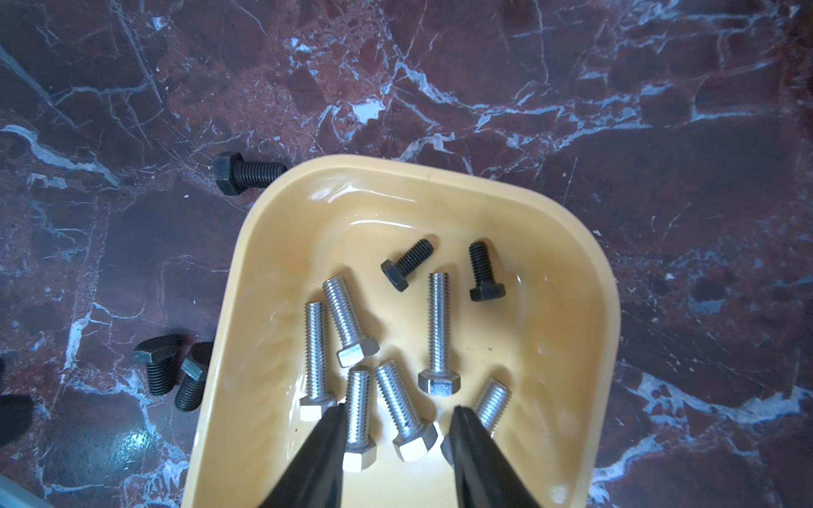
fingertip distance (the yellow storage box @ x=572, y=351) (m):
0.085
